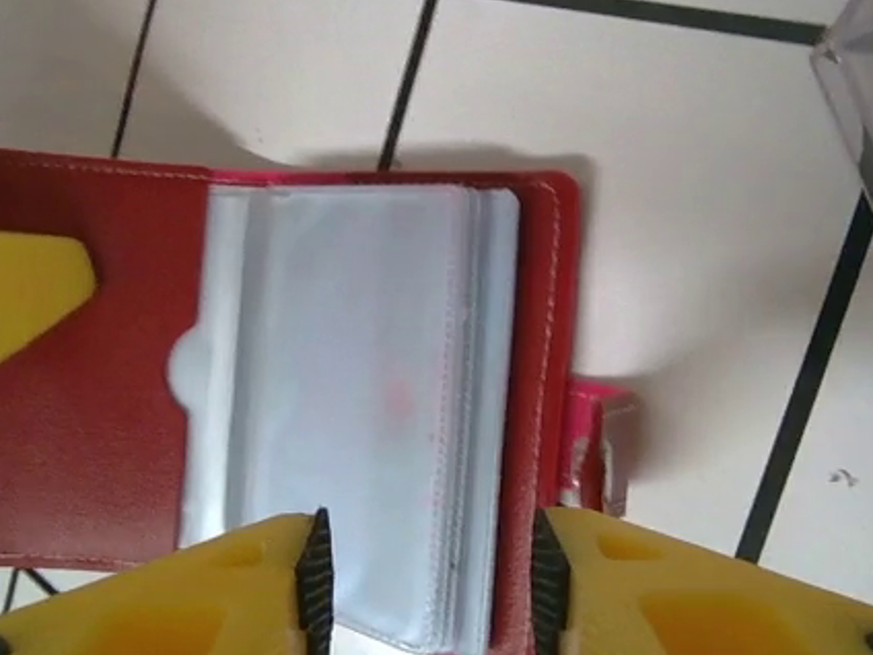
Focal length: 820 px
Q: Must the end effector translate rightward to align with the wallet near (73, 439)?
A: No
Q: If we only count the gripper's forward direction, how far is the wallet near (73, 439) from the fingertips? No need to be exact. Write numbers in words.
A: Nine centimetres
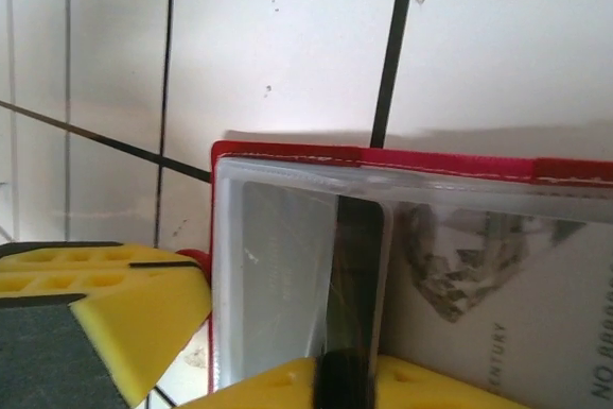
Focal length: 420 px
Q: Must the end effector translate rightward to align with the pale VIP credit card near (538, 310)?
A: Yes
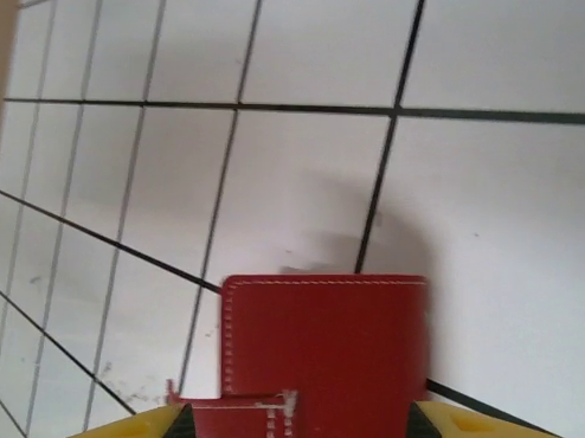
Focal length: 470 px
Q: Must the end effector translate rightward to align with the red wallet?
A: Yes
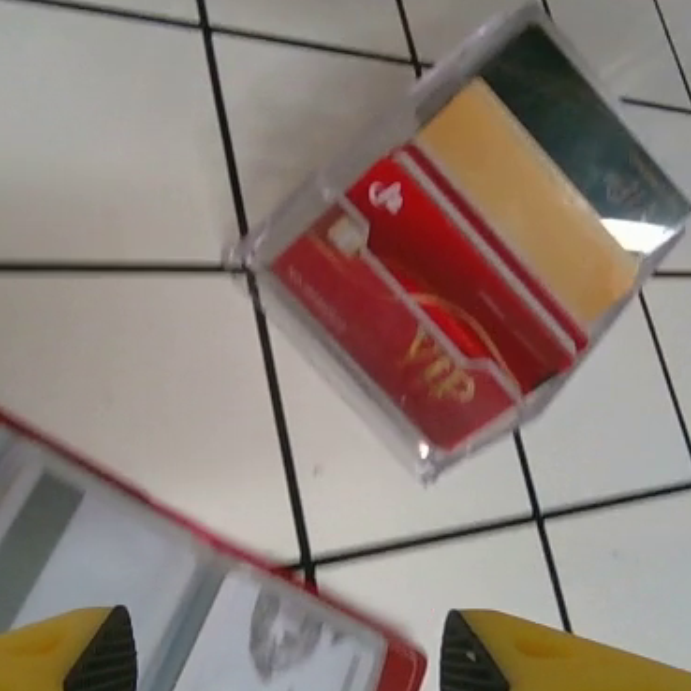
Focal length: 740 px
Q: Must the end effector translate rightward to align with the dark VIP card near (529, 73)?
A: Yes
